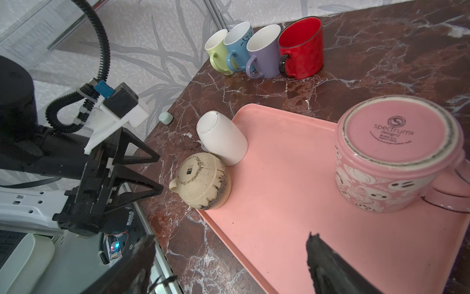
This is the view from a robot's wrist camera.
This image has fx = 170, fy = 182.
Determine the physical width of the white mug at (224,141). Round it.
~7 cm
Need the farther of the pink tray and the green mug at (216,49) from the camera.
the green mug
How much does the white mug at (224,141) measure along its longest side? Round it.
~12 cm
